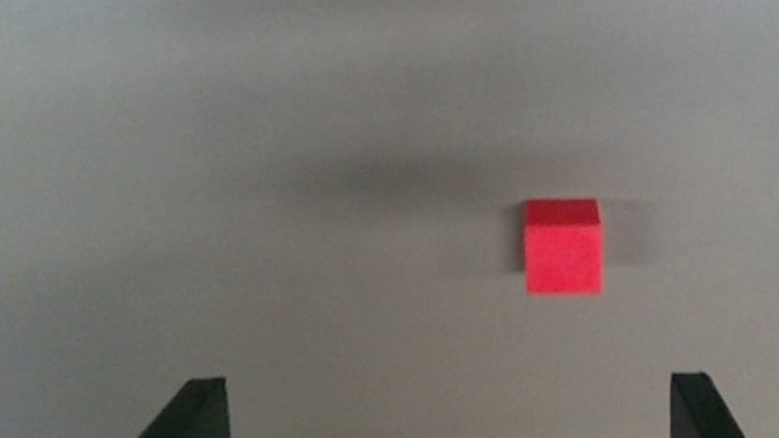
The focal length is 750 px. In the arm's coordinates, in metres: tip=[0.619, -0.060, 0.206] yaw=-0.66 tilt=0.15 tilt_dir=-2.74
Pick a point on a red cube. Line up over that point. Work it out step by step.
Red cube: pixel (564, 247)
Going straight down, the gripper lands at: (506, 132)
Error right in the image: about 0.029 m
Error up in the image: about -0.046 m
Image right, in the arm's axes = (cos(yaw), sin(yaw)) = (cos(-0.66), sin(-0.66)) = (0.790, -0.613)
Image up, in the arm's axes = (-sin(yaw), cos(yaw)) = (0.613, 0.790)
Move = error right * image right + error up * image up = 0.029 * (0.790, -0.613) + (-0.046) * (0.613, 0.790) = (-0.005, -0.054) m
Target = tip + move = (0.619, -0.060) + (-0.005, -0.054) = (0.614, -0.114) m
Distance to move = sqrt((-0.005)^2 + (-0.054)^2) = 0.054 m
Already lined up (within 0.02 m)? 0.054 >= 0.02, so no
